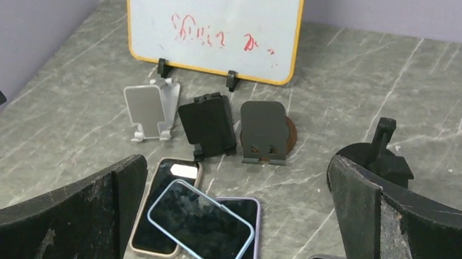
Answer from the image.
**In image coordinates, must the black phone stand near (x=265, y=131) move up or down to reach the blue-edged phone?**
down

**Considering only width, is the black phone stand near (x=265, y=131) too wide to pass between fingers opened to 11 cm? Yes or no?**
no

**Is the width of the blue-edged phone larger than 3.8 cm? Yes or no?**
yes

